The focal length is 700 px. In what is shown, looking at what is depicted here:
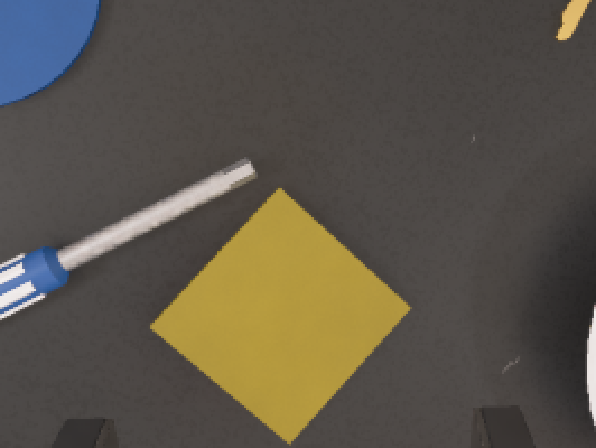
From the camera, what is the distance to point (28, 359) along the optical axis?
0.25 metres

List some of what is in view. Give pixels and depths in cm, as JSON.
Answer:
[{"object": "tile", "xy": [281, 316], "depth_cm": 25.4}, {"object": "screwdriver", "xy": [7, 287], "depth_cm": 23.6}]

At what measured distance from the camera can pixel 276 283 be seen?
0.25 m

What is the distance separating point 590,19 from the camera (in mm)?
255

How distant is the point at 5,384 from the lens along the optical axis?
25.5 cm

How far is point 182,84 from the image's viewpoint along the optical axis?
0.25 metres

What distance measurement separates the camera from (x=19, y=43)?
238mm

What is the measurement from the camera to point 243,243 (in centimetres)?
25.0
